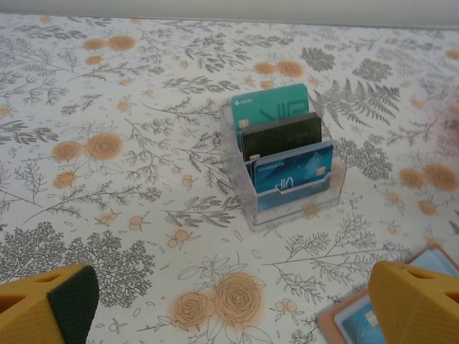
how far from the card holder @ (270, 208) are the gripper tips right now
A rough figure will do. Tell me briefly. Close to 193 millimeters.
Report the distance the credit card @ (263, 140) lies ahead of the fingertips along the gripper's heading. A rough figure will do. Tell me briefly. Roughly 196 millimeters ahead of the tips.
Should the jaws be shifted right to match up with the credit card @ (263, 140)? Yep
